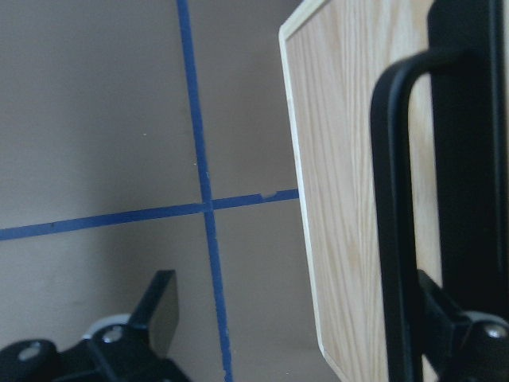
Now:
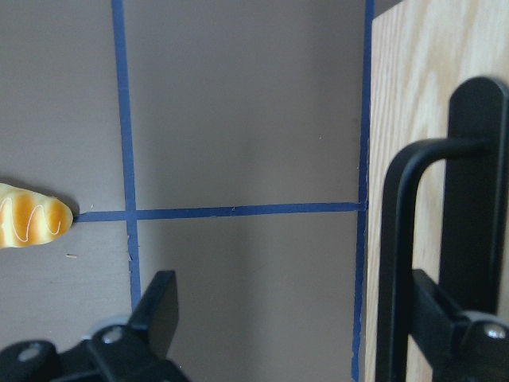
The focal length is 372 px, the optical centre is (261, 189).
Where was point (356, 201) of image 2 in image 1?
[200, 202]
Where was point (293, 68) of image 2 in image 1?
[98, 58]
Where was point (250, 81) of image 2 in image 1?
[49, 77]
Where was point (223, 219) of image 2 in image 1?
[39, 238]
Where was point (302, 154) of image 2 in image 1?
[126, 155]
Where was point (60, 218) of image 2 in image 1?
out of view
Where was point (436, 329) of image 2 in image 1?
on the gripper
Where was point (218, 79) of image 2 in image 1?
[8, 79]
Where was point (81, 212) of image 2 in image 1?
out of view
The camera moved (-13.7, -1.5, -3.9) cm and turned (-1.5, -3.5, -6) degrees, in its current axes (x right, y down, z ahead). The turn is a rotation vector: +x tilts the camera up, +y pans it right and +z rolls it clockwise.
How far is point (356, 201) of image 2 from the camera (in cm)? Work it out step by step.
Match in image 1: (200, 202)
Lens distortion: small
Without the rotation = (200, 202) rotated by (1.5, 3.5, 6) degrees = (223, 187)
Parallax in x = 223 - 356 = -133 px
Pixels from centre = 223 - 261 = -38 px
Depth = (focal length * move right - pixels from centre * move ahead) / parallax = (372 * (-13.7) - (-38) * (-3.9)) / (-133) = (-5096.4 - 148.2) / (-133) = -5244.6 / (-133) = 39.4 cm
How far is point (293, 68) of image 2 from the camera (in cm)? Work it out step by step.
Match in image 1: (98, 58)
Lens distortion: small
Without the rotation = (98, 58) rotated by (1.5, 3.5, 6) degrees = (138, 35)
Parallax in x = 138 - 293 = -155 px
Pixels from centre = 138 - 261 = -123 px
Depth = (focal length * move right - pixels from centre * move ahead) / parallax = (372 * (-13.7) - (-123) * (-3.9)) / (-155) = (-5096.4 - 479.7) / (-155) = -5576.1 / (-155) = 36.0 cm
